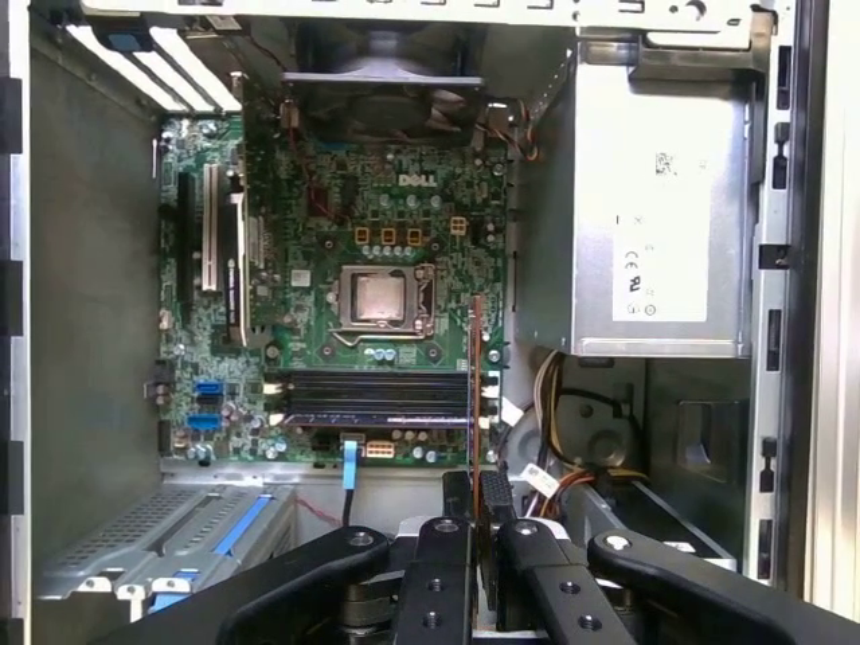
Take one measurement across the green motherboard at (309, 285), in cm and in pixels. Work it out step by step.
True size ≈ 24.3 cm
Edge pixels: (161, 280), (504, 292)
Size in pixels = √((504 - 161)² + (292 - 280)²) = 343 px
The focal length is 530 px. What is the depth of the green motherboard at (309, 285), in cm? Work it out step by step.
Distance from the camera = focal length × true size / size in pixels = 530 × 24.3 / 343 = 37.5 cm
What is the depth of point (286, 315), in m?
0.368
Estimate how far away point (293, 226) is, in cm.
37.5
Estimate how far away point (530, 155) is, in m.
0.316
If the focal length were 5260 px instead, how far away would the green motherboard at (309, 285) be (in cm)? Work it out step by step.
Distance from the camera = focal length × true size / size in pixels = 5260 × 24.3 / 343 = 372.6 cm
